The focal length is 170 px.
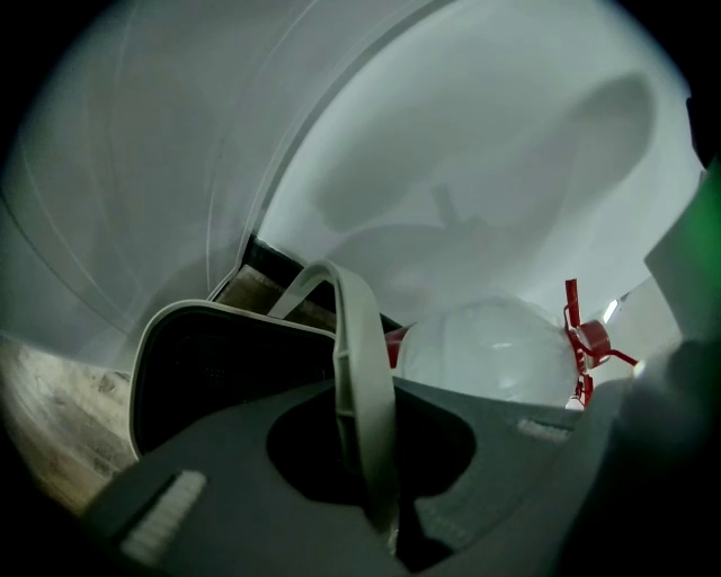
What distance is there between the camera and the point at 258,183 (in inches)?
6.32

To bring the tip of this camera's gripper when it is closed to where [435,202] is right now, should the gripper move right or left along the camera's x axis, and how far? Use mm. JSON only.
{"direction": "right", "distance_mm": 99}

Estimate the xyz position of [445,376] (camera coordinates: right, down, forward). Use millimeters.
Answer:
(91, 97, 167)

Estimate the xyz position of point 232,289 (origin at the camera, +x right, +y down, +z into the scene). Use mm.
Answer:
(-286, -2, 318)

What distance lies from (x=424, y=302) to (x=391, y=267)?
14.2 cm

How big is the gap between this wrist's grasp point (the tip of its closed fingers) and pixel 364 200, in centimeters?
22.7

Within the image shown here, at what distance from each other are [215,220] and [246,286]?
241 mm

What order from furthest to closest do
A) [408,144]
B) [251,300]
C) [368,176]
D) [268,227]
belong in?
[251,300], [268,227], [368,176], [408,144]

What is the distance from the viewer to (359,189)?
22.5 cm

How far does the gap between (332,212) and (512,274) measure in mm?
389

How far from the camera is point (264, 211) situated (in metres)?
0.26

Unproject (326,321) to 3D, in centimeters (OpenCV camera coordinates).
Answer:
(-10.0, 8.5, 44.4)

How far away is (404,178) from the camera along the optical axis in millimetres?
206

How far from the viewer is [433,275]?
1.110 feet

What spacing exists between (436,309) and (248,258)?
1.547 feet

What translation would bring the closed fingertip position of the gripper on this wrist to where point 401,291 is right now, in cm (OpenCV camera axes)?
(7.9, -5.0, 27.4)

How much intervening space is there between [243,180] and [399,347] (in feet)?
0.91

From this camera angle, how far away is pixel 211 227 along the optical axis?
0.14 meters

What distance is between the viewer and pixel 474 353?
17.5 cm

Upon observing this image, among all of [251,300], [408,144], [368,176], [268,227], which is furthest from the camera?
[251,300]

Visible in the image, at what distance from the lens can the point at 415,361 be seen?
0.659 ft

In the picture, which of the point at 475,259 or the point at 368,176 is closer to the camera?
the point at 368,176

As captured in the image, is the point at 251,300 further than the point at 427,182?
Yes

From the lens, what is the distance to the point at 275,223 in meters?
0.28

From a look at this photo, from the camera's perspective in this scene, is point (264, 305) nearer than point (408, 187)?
No

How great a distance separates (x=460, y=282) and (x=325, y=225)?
0.983ft
